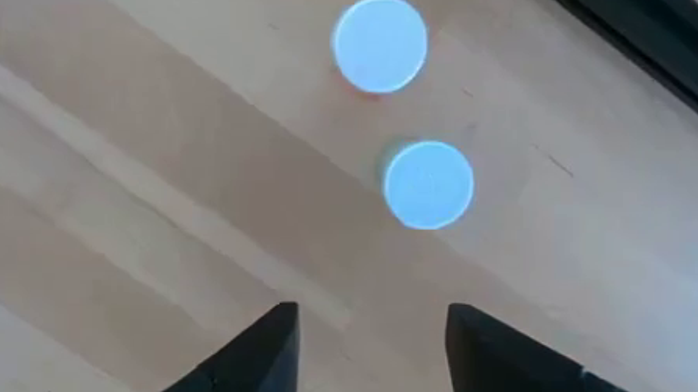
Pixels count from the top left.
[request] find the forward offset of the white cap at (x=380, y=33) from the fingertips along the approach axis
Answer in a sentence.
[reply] The forward offset of the white cap at (x=380, y=33) from the gripper's fingertips along the approach axis is 53 mm.
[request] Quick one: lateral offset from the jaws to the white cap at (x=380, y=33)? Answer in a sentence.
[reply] In the left-right direction, the white cap at (x=380, y=33) is displaced from the claw by 4 mm right.
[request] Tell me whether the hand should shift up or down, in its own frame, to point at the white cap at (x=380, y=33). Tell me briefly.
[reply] Move up.
